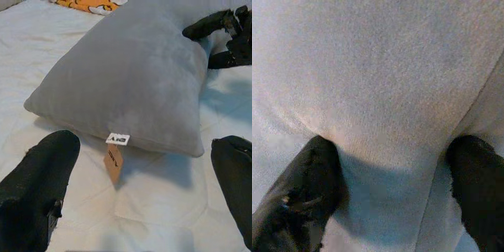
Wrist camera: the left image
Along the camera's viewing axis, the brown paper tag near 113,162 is 28.5 centimetres out.
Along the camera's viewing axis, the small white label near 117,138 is 25.3 centimetres out.
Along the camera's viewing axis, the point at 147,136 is 23.4 centimetres out.
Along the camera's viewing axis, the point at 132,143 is 25.0 centimetres out.
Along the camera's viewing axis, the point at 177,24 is 29.5 centimetres out.
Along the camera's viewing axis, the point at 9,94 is 45.9 centimetres out.
